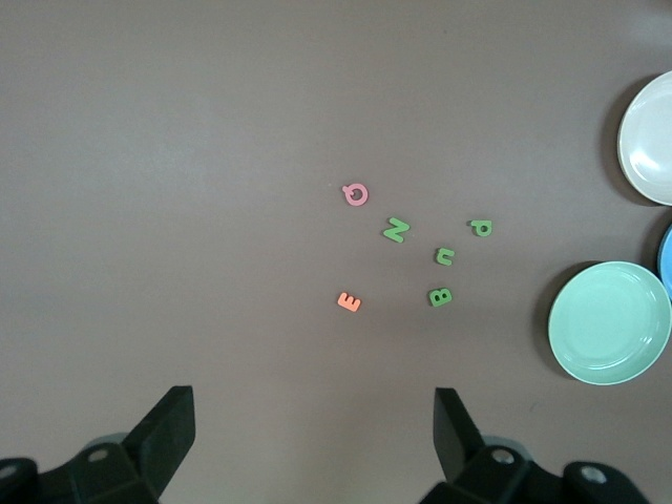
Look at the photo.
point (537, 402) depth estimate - 67 cm
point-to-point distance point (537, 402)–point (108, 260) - 71 cm
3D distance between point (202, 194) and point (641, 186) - 66 cm
